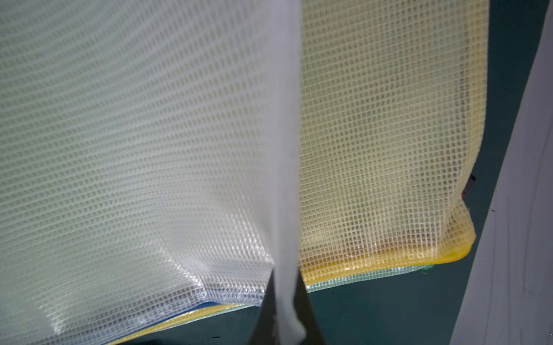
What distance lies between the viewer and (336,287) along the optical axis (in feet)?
0.621

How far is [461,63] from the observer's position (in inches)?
4.11

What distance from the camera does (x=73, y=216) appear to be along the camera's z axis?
0.348ft

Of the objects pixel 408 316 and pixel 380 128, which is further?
pixel 408 316

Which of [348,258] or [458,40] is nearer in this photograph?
[458,40]

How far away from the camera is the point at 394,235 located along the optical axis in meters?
0.130

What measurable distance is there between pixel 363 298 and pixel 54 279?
0.806ft

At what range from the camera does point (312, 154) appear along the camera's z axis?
113 mm

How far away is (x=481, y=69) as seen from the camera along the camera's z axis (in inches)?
4.14

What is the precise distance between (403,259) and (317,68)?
127 mm

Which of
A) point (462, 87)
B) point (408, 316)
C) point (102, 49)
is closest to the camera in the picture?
point (102, 49)

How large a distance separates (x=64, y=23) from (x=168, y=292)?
142 millimetres

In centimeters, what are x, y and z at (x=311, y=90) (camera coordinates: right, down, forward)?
(1.8, -4.0, 10.3)

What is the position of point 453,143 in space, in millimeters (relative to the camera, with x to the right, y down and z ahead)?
(104, -15, 114)

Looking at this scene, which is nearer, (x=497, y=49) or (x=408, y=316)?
(x=497, y=49)

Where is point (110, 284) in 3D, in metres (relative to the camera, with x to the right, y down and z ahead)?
(-0.105, 0.067, 0.122)

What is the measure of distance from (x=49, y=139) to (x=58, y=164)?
0.012m

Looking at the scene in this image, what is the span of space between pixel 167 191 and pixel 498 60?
20.9 cm

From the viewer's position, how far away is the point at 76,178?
0.101m

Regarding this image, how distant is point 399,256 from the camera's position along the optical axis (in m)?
0.131

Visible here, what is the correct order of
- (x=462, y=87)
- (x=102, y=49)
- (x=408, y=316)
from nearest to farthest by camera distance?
1. (x=102, y=49)
2. (x=462, y=87)
3. (x=408, y=316)

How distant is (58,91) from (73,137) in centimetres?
2.0

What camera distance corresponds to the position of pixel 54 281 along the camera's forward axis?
0.116 m
